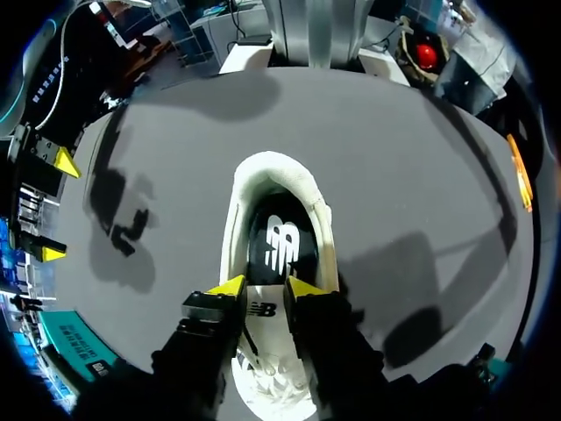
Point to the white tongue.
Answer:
(260, 309)

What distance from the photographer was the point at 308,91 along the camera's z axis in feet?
0.825

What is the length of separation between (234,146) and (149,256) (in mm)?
201

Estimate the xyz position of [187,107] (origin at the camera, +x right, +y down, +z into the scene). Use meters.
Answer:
(-0.163, -0.191, 0.280)

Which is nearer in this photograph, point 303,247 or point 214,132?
point 303,247

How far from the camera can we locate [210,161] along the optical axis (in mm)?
241

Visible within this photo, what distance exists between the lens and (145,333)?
0.192m

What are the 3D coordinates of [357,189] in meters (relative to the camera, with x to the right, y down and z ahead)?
(0.098, -0.024, 0.206)

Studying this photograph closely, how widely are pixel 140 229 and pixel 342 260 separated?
28.6 cm

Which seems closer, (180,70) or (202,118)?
(202,118)

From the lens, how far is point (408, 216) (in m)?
0.188

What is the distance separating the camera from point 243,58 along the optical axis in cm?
61.6

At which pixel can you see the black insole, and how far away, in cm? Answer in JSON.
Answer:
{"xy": [279, 245], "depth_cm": 14.0}

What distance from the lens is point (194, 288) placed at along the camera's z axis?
20.2cm

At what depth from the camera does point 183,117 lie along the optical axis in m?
0.273

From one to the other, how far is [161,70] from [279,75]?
2737mm

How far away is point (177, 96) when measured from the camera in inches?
11.66

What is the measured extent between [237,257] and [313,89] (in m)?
0.276

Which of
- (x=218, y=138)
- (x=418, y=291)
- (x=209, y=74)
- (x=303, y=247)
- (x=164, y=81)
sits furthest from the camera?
(x=164, y=81)
